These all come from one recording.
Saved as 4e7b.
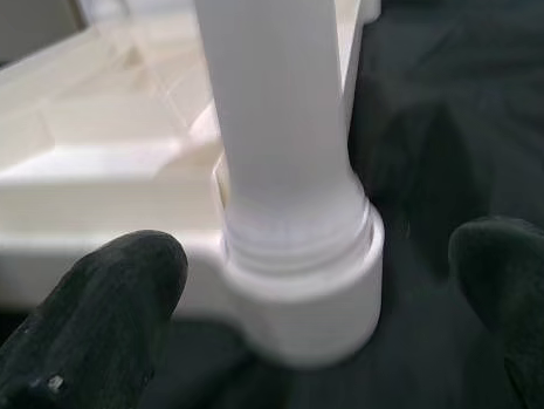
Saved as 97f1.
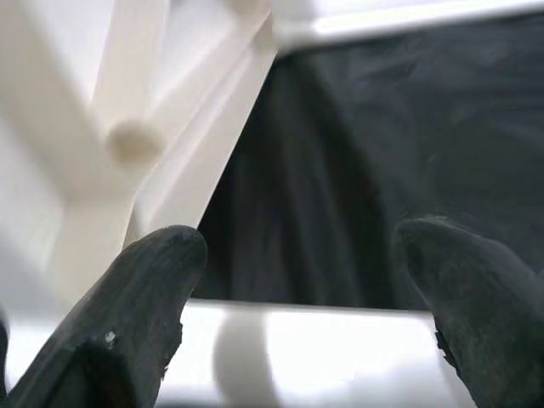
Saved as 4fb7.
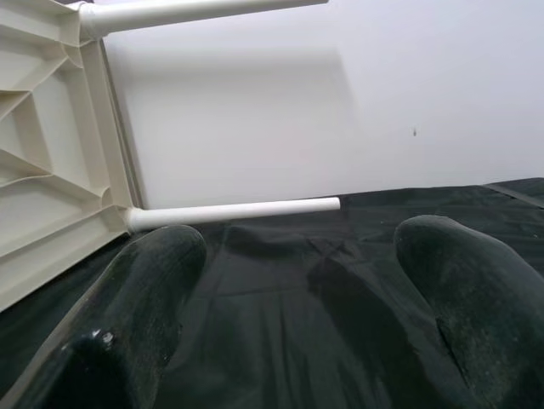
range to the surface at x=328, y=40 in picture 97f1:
46.1 cm
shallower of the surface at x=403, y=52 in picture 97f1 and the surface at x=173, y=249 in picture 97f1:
the surface at x=173, y=249 in picture 97f1
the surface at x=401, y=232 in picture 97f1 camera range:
10.0 cm
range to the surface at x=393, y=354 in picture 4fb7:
24.7 cm
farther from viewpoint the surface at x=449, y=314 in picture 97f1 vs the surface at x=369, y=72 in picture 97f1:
the surface at x=369, y=72 in picture 97f1
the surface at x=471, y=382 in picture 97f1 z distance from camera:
7.2 cm
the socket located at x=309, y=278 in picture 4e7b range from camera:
15.1 cm
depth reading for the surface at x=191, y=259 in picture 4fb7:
8.5 cm
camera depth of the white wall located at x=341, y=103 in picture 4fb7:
64.3 cm
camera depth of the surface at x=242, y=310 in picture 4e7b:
16.5 cm
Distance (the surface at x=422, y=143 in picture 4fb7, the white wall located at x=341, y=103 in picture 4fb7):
17.1 cm
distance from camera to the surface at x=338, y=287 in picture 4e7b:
15.1 cm
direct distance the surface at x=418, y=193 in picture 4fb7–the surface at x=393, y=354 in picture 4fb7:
43.9 cm
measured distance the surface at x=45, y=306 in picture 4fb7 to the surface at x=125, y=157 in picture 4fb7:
27.8 cm
